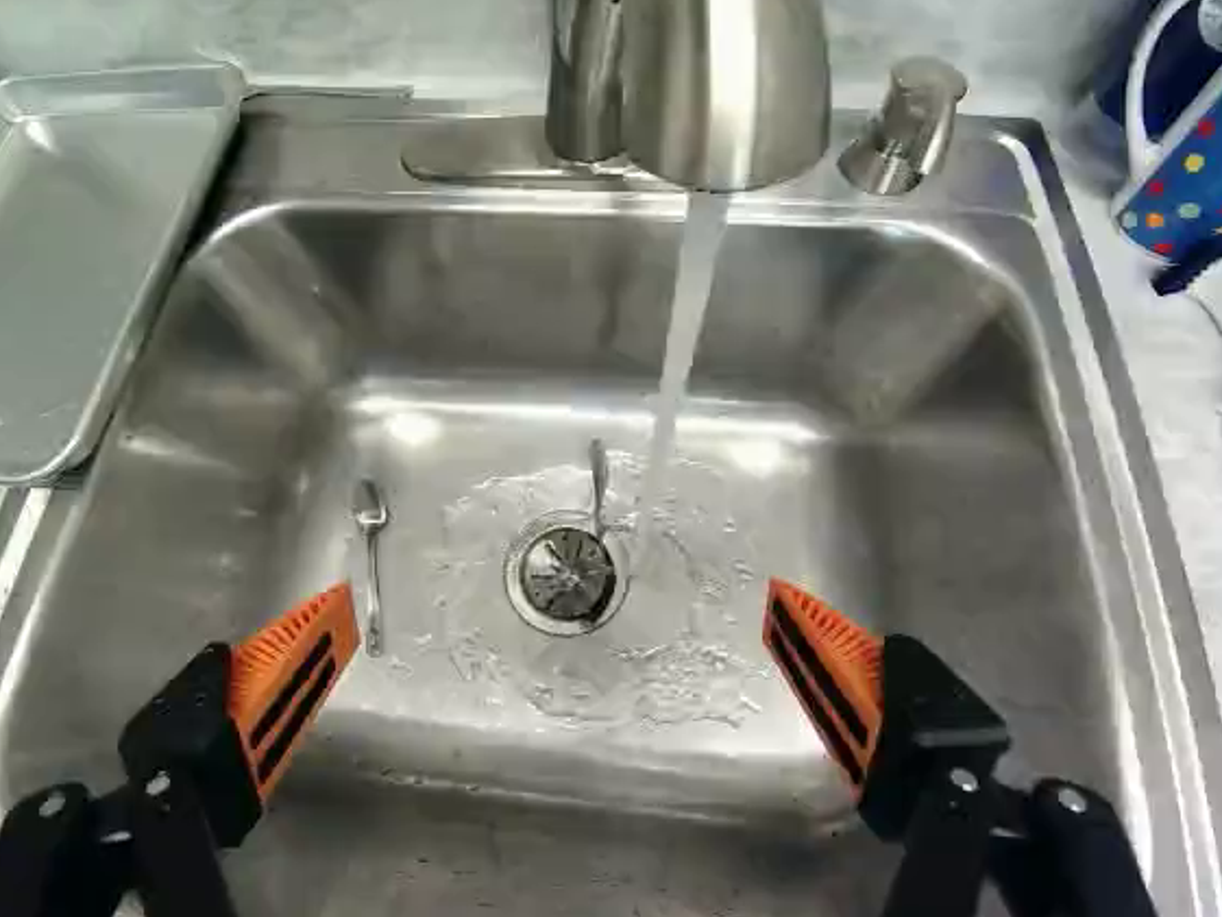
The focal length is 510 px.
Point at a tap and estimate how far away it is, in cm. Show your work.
Position in the image: (907, 138)
Edge pixels: (879, 111), (947, 151)
Size in the image = √((947 - 879)² + (151 - 111)²) = 79 px
Real size ≈ 4.3 cm
Depth = focal length × real size / size in the image = 510 × 4.3 / 79 = 27.8 cm
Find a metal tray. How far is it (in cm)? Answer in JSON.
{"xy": [1, 301], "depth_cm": 32.7}
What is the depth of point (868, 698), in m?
0.121
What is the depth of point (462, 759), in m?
0.402
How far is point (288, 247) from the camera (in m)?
0.358
